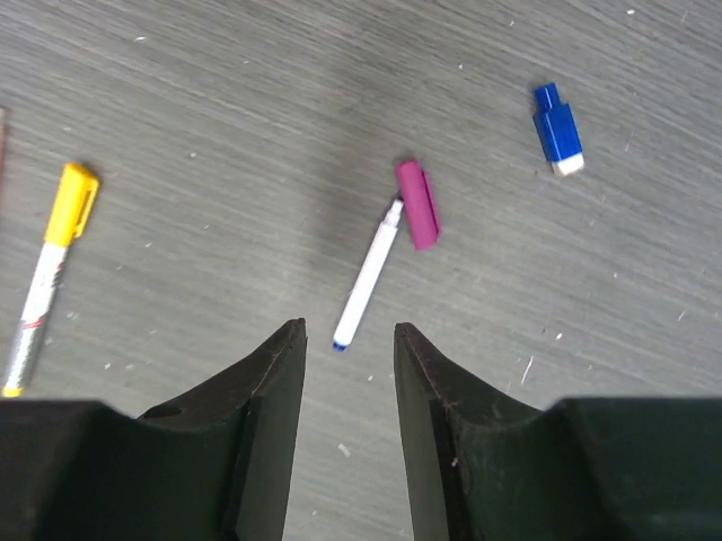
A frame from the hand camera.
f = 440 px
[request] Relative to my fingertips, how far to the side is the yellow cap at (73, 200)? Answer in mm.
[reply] left: 133
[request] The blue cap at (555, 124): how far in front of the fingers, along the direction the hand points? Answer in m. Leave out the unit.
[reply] 0.092
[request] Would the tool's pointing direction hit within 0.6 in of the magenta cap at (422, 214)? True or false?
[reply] False
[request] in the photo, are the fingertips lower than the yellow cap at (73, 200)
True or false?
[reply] True
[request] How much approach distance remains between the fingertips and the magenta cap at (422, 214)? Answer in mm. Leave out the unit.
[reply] 73
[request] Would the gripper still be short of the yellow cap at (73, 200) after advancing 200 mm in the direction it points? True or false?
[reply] False
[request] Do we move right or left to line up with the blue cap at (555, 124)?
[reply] right
